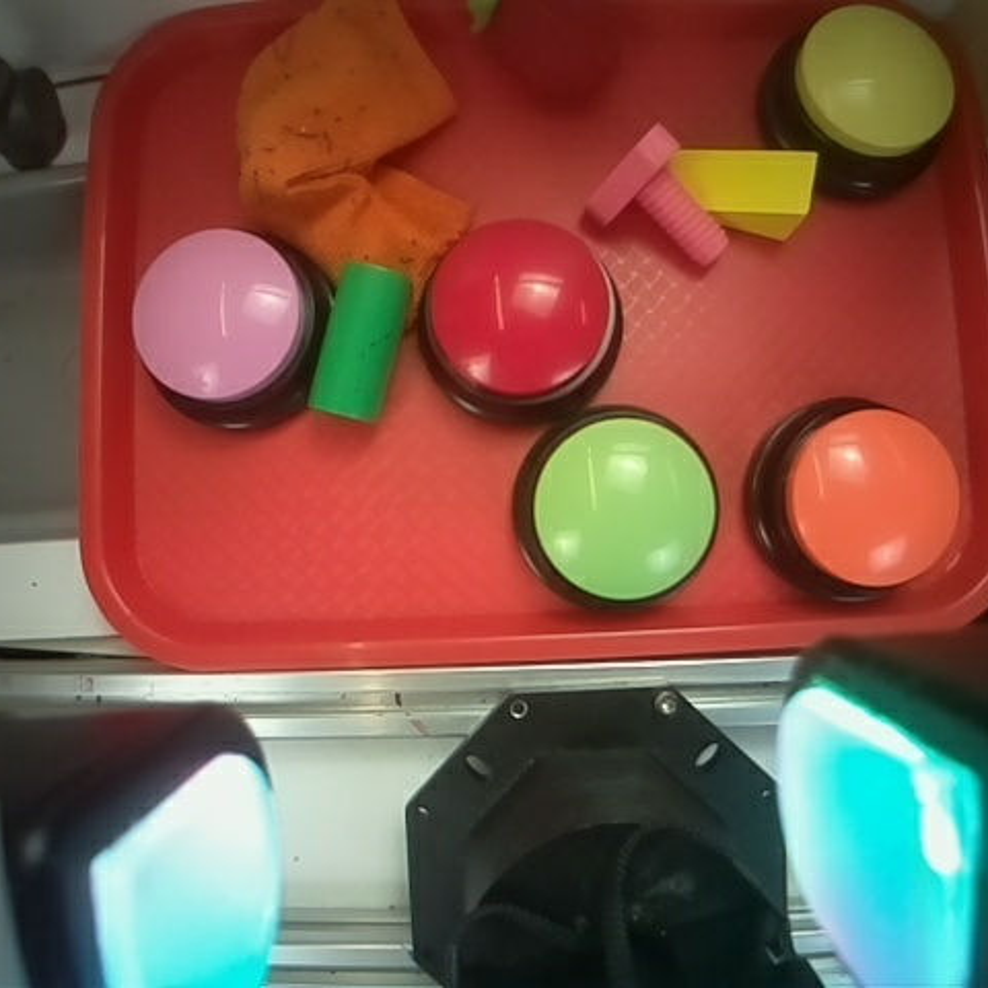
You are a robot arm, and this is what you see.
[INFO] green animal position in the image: Not in view.
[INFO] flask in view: N.
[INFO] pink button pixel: (221,322)
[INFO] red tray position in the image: (322,577)
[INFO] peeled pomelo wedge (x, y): Not in the image.
